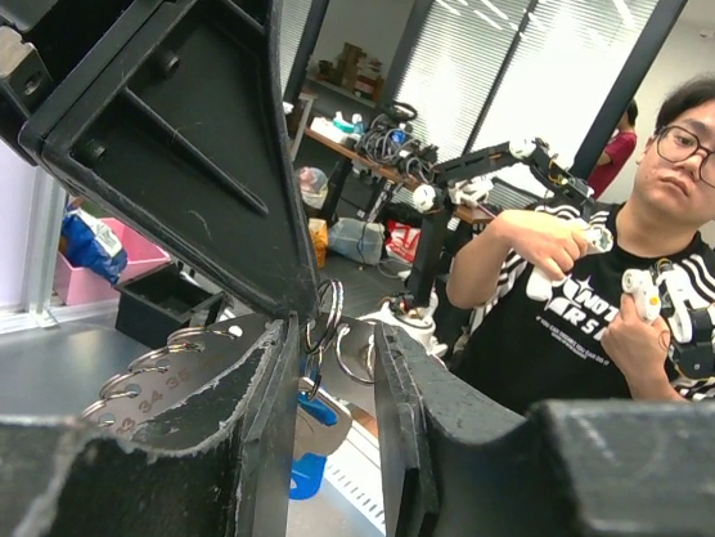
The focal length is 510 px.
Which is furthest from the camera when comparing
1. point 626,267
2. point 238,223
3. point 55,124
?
point 626,267

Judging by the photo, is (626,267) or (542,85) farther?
(542,85)

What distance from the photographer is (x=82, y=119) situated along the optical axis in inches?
4.35

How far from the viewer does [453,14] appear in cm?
399.4

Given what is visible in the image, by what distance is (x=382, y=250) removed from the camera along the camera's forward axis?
3659mm

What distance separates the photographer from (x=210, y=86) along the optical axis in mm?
135

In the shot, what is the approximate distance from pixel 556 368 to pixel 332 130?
2344mm

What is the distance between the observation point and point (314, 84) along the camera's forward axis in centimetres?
459.0

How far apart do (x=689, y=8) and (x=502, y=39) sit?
1372 mm

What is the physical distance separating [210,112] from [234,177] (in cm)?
1.8

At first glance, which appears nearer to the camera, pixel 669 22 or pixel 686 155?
pixel 686 155

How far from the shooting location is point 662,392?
731 millimetres

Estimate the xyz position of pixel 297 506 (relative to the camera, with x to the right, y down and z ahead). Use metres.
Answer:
(-0.073, 0.289, 0.609)

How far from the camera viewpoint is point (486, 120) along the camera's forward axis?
398.3cm

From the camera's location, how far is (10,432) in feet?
0.11

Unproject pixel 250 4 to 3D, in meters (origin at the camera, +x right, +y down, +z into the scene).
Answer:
(-0.029, -0.071, 0.136)

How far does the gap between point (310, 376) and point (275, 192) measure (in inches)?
2.21

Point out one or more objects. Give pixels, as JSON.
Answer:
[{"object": "blue-headed key", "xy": [313, 411]}]
